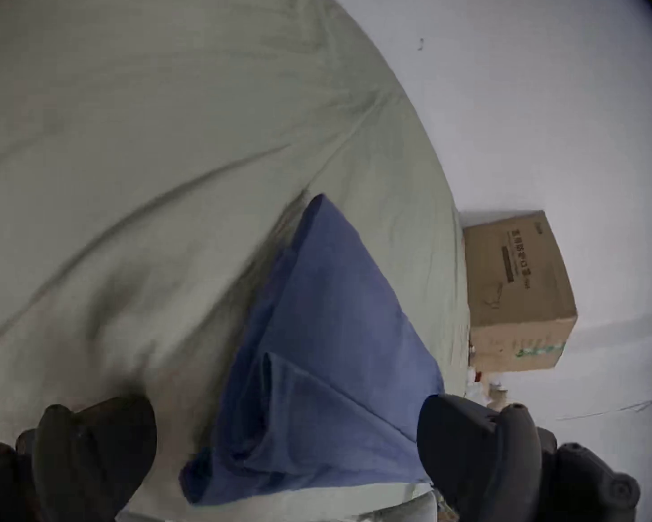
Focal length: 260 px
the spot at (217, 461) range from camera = 7.7 cm
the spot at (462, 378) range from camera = 72.0 cm
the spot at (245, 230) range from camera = 13.1 cm
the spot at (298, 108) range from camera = 19.8 cm
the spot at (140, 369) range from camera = 7.3 cm
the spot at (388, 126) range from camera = 42.1 cm
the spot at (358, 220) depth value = 23.3 cm
